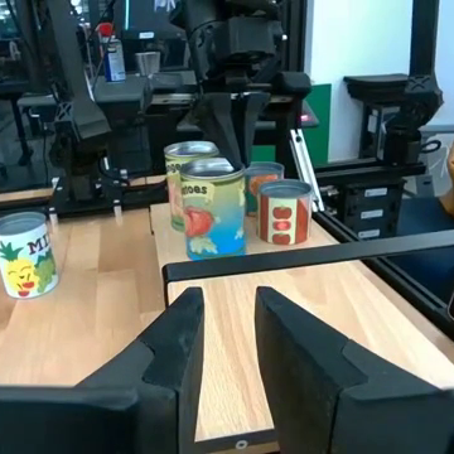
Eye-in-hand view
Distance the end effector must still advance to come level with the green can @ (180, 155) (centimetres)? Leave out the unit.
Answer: 38.6
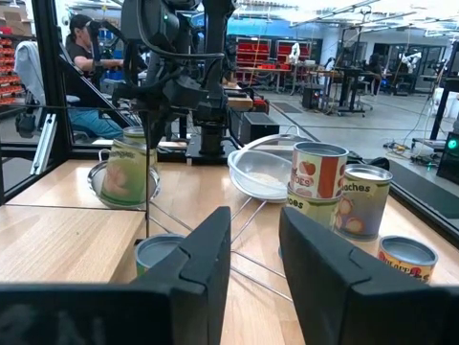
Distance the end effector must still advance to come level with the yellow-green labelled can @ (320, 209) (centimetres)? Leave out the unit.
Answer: 23.2
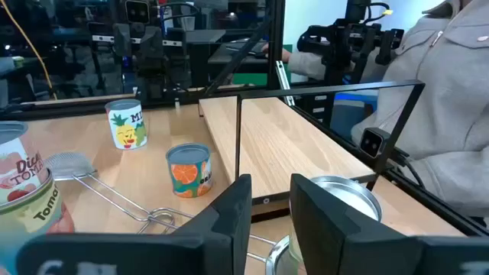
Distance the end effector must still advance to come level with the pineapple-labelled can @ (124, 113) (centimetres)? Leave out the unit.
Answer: 35.3
